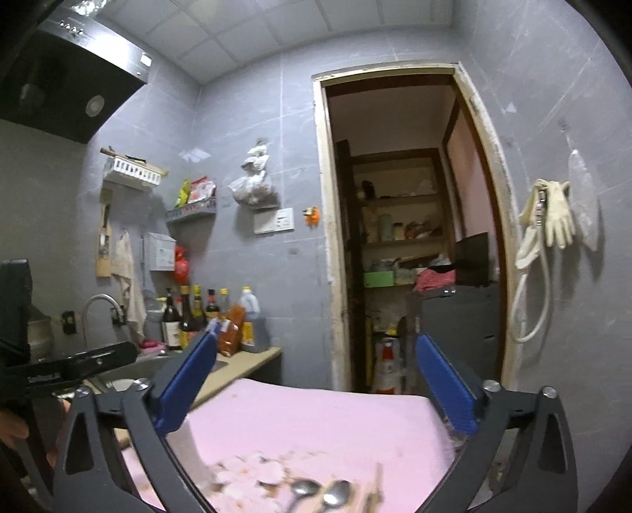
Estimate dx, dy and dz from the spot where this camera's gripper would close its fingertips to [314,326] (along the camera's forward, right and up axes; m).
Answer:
(0.763, 0.003, -0.199)

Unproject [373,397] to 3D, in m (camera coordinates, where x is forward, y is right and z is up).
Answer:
(0.466, 0.133, -0.295)

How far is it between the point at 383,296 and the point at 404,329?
0.448 m

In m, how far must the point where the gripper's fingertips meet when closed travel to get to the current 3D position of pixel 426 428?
0.370

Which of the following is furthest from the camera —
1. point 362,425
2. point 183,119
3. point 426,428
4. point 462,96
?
point 183,119

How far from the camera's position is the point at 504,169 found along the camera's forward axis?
2.207 feet

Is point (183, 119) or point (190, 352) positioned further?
point (183, 119)

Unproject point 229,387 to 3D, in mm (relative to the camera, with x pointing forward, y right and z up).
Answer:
(546, -219, -322)

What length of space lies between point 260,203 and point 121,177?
23.49 inches

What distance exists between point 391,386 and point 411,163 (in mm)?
1946

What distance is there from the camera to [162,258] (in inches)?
35.72

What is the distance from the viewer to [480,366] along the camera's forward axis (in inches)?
38.70

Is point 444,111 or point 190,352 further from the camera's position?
point 444,111

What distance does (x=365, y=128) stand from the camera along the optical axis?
1.938 metres

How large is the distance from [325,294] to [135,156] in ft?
3.416

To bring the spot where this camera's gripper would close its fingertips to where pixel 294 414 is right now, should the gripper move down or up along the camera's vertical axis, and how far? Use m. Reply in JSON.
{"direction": "down", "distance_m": 0.266}

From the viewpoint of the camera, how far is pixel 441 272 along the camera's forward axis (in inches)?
67.96

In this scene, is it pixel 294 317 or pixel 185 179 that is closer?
pixel 294 317

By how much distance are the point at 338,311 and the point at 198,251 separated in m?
0.706

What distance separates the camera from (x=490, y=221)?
43.14 inches

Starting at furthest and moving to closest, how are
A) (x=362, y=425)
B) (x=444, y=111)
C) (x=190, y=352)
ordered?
1. (x=444, y=111)
2. (x=362, y=425)
3. (x=190, y=352)

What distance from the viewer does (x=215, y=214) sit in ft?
3.426

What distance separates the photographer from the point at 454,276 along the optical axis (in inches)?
60.88

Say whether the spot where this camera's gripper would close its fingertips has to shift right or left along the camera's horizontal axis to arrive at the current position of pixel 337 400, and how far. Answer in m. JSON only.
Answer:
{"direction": "right", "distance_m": 0.050}

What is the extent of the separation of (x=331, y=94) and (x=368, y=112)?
88.9 cm

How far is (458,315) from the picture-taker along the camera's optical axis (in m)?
1.043

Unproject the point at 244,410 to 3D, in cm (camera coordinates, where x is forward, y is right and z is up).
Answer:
(42.9, -14.5, -31.1)
